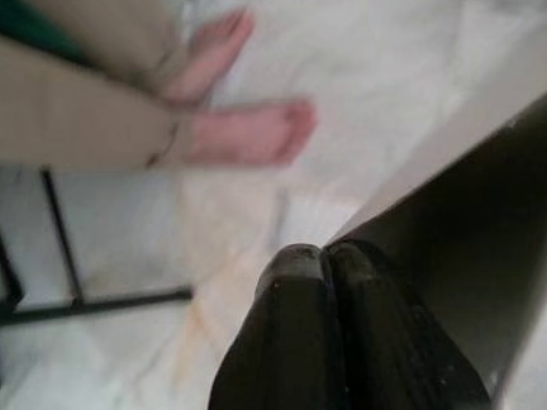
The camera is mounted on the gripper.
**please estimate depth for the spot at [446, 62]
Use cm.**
About 69.3 centimetres

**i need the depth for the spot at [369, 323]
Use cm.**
About 6.6 centimetres

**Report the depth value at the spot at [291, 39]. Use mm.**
About 807 millimetres

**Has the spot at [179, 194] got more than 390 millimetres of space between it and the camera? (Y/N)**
Y

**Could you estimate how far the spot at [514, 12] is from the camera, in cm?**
About 66.8 centimetres

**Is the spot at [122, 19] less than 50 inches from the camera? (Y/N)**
Y

